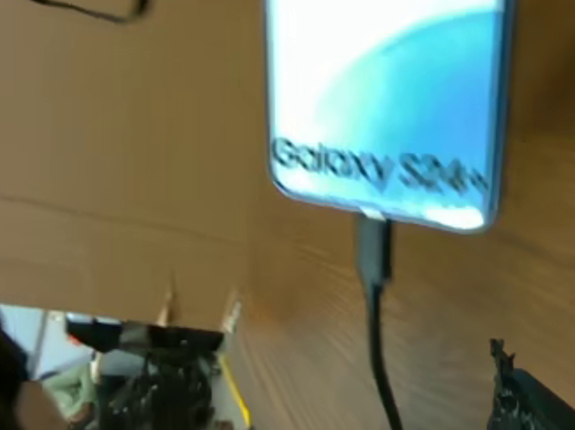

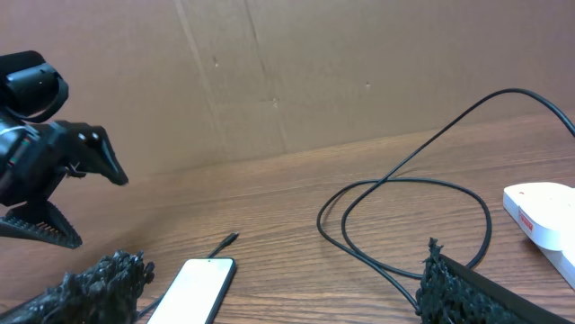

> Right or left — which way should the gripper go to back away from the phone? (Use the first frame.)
left
